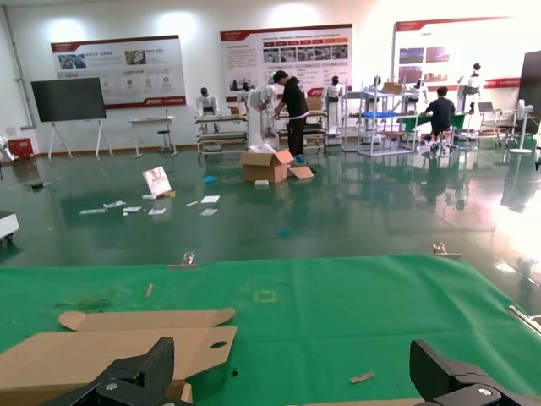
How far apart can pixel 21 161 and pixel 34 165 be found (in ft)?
3.16

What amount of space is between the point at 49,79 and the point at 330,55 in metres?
5.95

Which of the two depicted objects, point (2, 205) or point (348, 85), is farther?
point (348, 85)

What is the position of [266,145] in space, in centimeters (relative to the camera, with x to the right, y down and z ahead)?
(-8.5, -88.5, 497.1)

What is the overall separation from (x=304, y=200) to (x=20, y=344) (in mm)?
3668

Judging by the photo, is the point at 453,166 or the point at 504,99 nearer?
the point at 453,166

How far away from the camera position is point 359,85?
7.04m

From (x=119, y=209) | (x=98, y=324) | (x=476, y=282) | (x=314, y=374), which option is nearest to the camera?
(x=314, y=374)

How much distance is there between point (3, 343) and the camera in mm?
533

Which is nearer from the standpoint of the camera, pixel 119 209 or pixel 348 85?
pixel 119 209

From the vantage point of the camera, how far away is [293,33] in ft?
22.45

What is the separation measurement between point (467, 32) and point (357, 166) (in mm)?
3902

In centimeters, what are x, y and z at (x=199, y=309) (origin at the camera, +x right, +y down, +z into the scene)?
(-13.1, 18.9, 59.9)

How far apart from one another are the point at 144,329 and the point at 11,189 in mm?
5693

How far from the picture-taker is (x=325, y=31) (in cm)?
680.8

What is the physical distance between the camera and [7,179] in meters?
5.55

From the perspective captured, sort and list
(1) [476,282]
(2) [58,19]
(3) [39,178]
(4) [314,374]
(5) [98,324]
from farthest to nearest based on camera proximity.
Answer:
(2) [58,19] → (3) [39,178] → (1) [476,282] → (5) [98,324] → (4) [314,374]

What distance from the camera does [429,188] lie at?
447.0 centimetres

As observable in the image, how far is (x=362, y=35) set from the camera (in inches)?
266.49

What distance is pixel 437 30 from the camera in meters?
6.61

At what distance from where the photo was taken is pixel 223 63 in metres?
7.03

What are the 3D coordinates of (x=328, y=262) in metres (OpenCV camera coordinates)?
(0.126, 0.130, 0.749)

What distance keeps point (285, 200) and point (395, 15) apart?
5.12m
